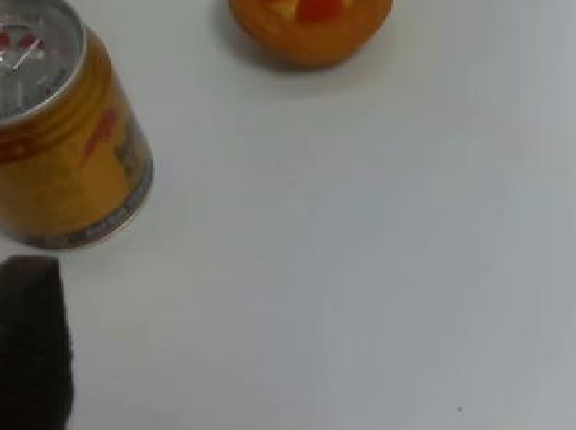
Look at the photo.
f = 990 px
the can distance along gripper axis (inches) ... 8.4
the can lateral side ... left
